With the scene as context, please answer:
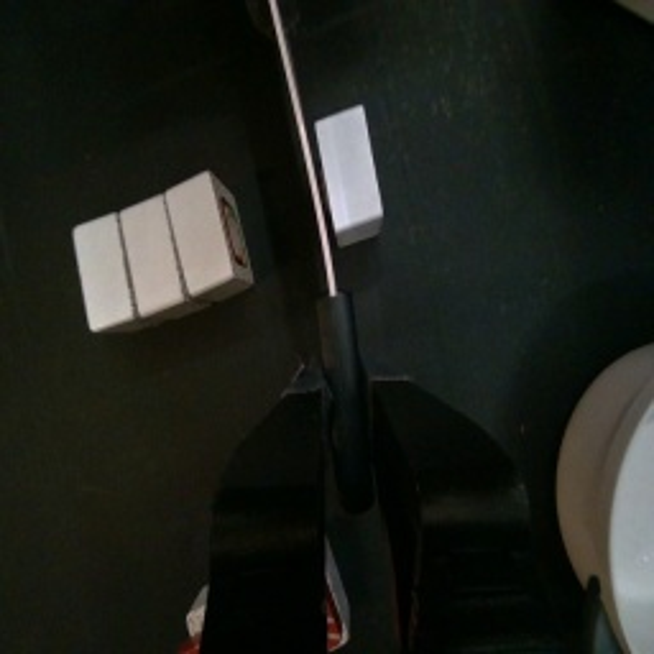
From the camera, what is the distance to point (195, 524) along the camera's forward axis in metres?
0.20

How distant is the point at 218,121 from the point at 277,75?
0.04 m

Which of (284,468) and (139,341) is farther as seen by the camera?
(139,341)

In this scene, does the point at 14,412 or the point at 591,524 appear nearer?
the point at 591,524

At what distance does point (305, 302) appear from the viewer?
204mm

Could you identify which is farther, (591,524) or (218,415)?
(218,415)

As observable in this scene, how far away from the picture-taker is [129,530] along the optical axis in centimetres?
20.4

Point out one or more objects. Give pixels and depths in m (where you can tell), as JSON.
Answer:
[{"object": "slice", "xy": [348, 172], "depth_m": 0.165}, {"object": "roll", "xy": [164, 249], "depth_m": 0.168}, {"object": "knife", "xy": [307, 157]}]

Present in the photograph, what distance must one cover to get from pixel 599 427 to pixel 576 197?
0.09 m

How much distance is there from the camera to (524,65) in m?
0.20

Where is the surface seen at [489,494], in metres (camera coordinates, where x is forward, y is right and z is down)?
(0.073, 0.029, 0.023)

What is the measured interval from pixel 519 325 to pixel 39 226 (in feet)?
0.83

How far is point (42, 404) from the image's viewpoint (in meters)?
0.21

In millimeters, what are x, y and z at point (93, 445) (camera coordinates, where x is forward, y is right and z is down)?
(207, -122, 47)

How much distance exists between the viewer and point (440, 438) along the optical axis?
87mm

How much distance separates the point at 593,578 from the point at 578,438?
0.05 m

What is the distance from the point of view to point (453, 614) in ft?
0.22

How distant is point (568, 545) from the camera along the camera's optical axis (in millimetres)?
180
